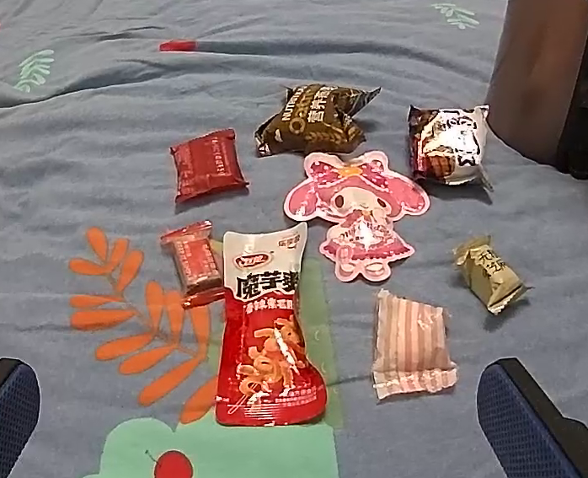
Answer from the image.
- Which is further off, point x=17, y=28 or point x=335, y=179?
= point x=17, y=28
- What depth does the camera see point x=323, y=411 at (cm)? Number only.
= 26.5
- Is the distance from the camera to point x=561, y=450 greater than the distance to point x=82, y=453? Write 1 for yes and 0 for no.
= 0
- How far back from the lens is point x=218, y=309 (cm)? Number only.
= 31.4
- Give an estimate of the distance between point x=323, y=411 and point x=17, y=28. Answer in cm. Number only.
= 74.2
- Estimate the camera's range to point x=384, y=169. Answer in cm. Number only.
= 39.4
